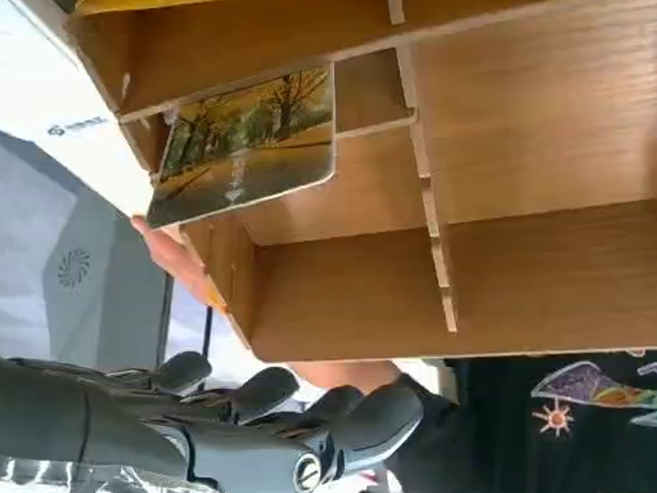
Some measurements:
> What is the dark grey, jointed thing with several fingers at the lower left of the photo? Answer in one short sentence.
It is a robotic hand.
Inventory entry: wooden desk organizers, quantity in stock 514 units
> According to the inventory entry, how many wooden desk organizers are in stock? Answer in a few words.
514 units
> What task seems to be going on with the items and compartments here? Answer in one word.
Organizing
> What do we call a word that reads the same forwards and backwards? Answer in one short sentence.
Such a word is called a palindrome.
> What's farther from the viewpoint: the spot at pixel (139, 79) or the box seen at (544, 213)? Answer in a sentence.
Of the spot at pixel (139, 79) and the box seen at (544, 213), the more remote from the camera is the box seen at (544, 213).
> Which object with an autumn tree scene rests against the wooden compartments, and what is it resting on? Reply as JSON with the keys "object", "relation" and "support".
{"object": "picture card", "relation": "on", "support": "wooden organizer"}
